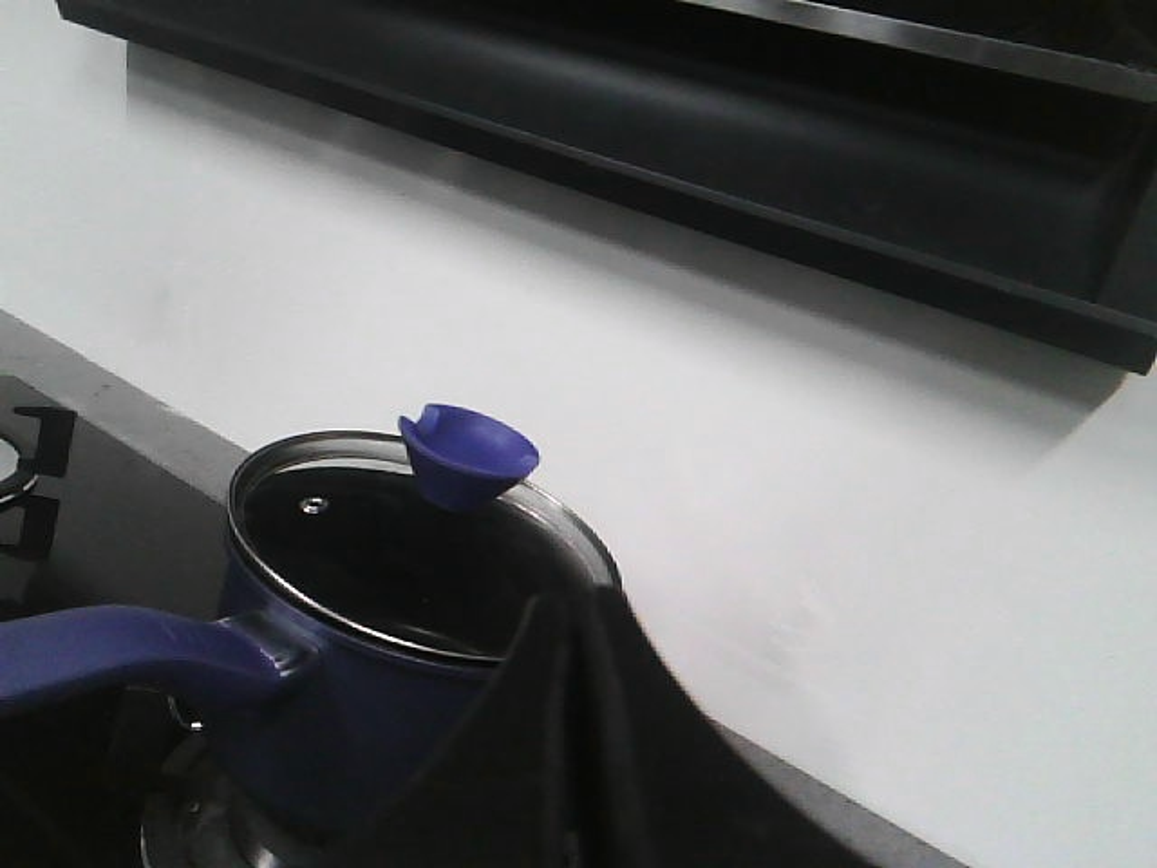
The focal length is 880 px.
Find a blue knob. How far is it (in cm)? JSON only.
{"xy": [467, 452], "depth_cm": 39.1}
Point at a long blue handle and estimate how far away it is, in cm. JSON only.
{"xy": [129, 655], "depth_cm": 24.7}
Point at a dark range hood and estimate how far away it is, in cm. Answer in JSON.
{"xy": [724, 145], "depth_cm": 52.9}
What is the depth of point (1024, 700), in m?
0.525
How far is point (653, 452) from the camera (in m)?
0.615
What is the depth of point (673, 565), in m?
0.616
